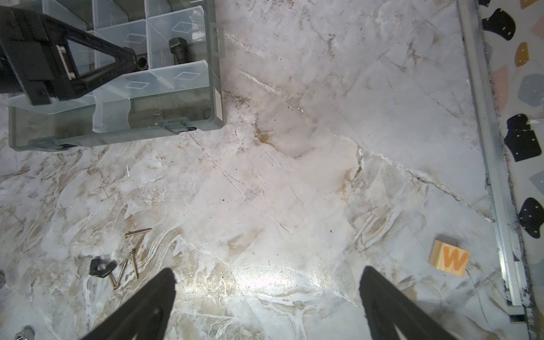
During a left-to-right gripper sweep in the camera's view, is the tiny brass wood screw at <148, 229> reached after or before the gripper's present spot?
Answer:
before
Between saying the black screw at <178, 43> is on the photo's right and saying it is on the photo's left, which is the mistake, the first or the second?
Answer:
the first
